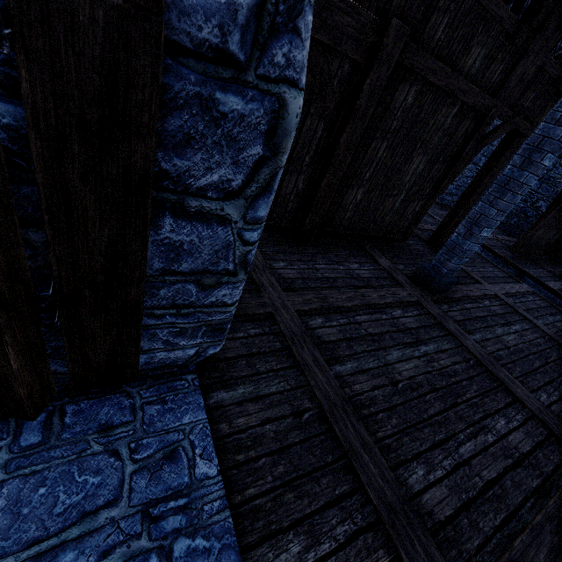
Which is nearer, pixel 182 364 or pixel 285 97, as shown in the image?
pixel 285 97

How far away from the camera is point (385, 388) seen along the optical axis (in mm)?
3133

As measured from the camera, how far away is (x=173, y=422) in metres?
2.10

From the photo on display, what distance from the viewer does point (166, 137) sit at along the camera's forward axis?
122 centimetres

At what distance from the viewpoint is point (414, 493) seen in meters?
2.34

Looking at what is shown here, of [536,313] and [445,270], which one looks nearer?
[445,270]

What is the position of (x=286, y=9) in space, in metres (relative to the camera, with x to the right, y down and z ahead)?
(0.02, -1.07, 1.10)

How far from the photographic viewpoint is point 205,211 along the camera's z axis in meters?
1.52

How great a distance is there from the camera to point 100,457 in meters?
1.80

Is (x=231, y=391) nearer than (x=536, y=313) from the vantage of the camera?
Yes

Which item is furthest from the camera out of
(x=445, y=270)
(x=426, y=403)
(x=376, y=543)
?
(x=445, y=270)

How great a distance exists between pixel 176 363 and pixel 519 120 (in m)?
7.55

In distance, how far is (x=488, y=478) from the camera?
2686 mm

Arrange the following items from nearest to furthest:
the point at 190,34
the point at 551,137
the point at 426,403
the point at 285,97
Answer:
the point at 190,34 < the point at 285,97 < the point at 426,403 < the point at 551,137

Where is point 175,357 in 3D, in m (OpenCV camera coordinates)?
(-0.85, 0.61, 2.25)

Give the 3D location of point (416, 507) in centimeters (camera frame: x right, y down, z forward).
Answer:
(109, 182, 226)

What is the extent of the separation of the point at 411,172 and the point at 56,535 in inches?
251

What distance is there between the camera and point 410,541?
2023 mm

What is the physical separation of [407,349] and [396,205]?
329 centimetres

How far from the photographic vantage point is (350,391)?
2941 mm

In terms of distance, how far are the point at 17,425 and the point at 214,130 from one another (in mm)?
2169

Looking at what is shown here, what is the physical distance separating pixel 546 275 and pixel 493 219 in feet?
25.4

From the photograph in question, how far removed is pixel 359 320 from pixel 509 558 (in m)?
2.50
